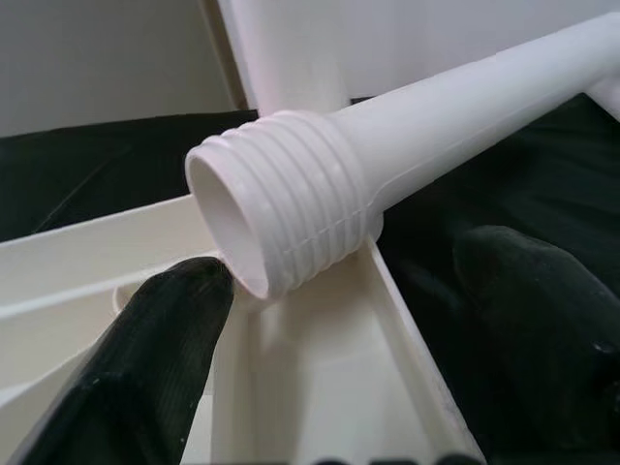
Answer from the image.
the surface at (x=461, y=248) z-depth: 10.2 centimeters
the surface at (x=358, y=418) depth (from camera): 13.6 centimeters
range to the surface at (x=566, y=330): 6.2 centimeters
the surface at (x=161, y=316) camera range: 6.9 centimeters
